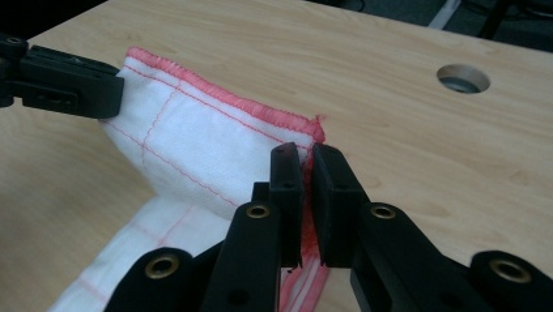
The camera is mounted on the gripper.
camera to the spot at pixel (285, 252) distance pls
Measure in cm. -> 7.6 cm
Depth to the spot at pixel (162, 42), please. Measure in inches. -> 15.1 in
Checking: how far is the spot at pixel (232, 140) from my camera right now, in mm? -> 110 mm
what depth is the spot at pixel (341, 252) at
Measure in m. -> 0.075 m
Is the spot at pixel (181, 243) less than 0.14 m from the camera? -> no
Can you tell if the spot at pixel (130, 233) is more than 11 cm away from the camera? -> yes
